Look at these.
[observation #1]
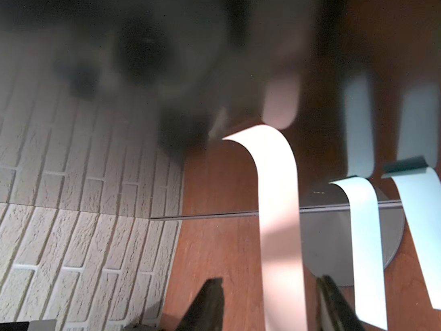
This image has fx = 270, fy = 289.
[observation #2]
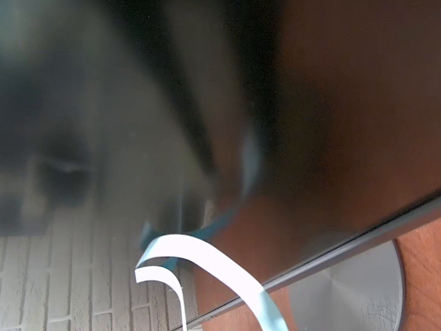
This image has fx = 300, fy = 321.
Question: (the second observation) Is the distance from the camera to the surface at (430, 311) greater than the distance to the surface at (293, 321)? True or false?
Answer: False

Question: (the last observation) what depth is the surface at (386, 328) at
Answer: It's about 260 mm away.

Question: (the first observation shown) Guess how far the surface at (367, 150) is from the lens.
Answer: The depth is 102 mm.

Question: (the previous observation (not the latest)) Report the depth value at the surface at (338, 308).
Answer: It's about 76 mm away.

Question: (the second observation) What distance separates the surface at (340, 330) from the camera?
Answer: Around 316 mm.

